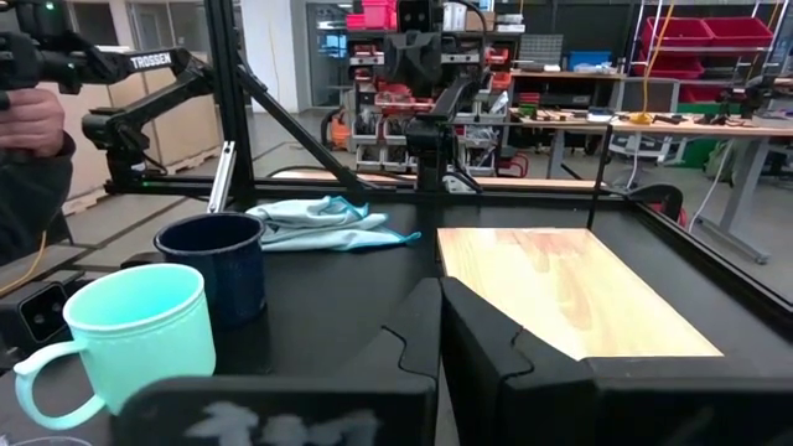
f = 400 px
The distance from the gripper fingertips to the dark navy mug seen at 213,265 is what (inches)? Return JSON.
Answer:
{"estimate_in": 12.1}
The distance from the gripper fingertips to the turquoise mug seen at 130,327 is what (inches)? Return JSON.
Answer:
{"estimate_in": 9.2}
